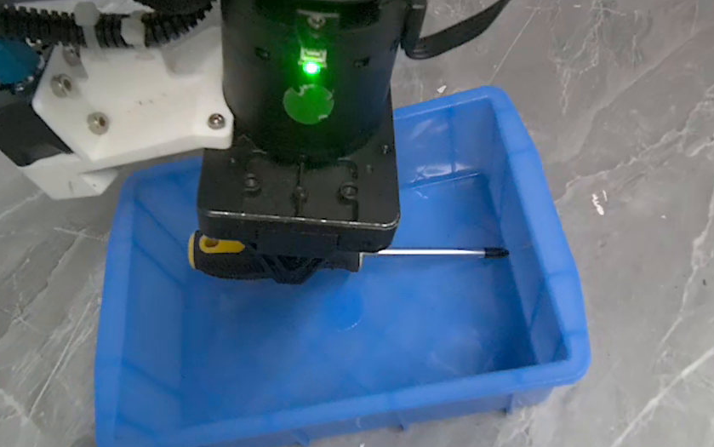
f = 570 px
Work out whether the spot at pixel (92, 189) or the spot at pixel (638, 203) is the more distant one. The spot at pixel (638, 203).
For this image, determine the depth of the spot at pixel (48, 310). Answer in centimetres. Round it. Roughly 34 centimeters.
Guess how far the spot at pixel (613, 293) is from the lens. Answer in centimetres. Round it. Roughly 28 centimeters.
The spot at pixel (434, 364): less than 10 centimeters from camera? (yes/no) No.
Which is farther out, the spot at pixel (346, 331) or the spot at pixel (305, 180)? The spot at pixel (346, 331).
How far do you reckon the spot at pixel (305, 180) is from the spot at pixel (346, 331) (centimetres)? Round it. Roughly 12 centimeters.
Q: distance between the spot at pixel (92, 189) and the spot at pixel (48, 310) (centimetres)? Round it. Roughly 17 centimeters.
